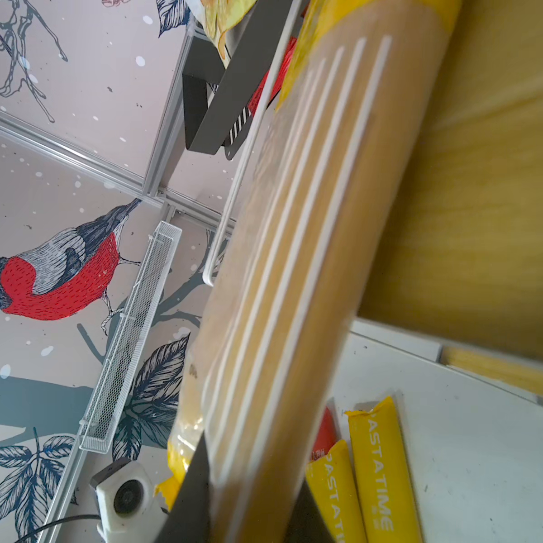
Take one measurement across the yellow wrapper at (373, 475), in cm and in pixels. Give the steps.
Actual size ≈ 7.0 cm
Edge pixels: (356, 479), (407, 469)
Size in pixels = √((407 - 356)² + (479 - 469)²) = 52 px
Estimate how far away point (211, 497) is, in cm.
6.5
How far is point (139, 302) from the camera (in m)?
0.690
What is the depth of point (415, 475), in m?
0.376
